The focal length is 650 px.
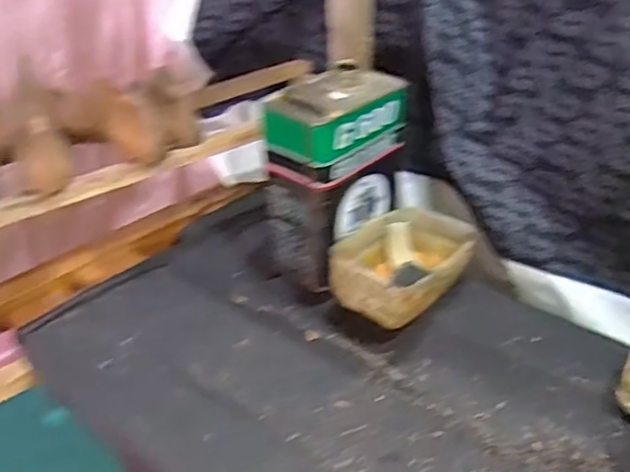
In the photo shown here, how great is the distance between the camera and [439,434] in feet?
2.086

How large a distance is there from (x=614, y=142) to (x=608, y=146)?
0.40 inches

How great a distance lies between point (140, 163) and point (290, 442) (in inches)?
14.27

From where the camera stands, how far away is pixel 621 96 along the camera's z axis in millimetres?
792

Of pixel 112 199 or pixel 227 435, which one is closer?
pixel 227 435

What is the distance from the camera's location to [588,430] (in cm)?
66.4

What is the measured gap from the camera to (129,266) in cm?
89.5

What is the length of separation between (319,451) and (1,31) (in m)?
0.754

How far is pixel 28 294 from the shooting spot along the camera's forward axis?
0.813 metres

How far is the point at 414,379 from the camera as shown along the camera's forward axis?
2.458ft

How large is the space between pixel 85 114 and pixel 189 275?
24.7 cm

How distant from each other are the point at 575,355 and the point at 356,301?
0.266 meters

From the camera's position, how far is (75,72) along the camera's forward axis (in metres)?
1.064

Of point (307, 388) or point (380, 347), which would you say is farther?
point (380, 347)

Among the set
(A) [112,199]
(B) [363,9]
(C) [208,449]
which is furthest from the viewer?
(A) [112,199]

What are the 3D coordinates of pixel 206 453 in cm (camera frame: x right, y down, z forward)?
(-10.1, 20.3, 60.7)

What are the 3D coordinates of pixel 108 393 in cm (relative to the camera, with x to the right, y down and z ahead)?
(-21.3, 16.3, 67.2)

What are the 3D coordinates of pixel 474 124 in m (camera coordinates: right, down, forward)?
(0.235, -0.165, 0.962)

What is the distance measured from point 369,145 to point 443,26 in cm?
25.7

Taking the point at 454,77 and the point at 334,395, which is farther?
the point at 454,77

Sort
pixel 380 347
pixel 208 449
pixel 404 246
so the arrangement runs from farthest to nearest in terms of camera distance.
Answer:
pixel 404 246, pixel 380 347, pixel 208 449

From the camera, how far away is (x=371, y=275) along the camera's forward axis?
737mm

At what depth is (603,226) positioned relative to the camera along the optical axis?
0.880 meters
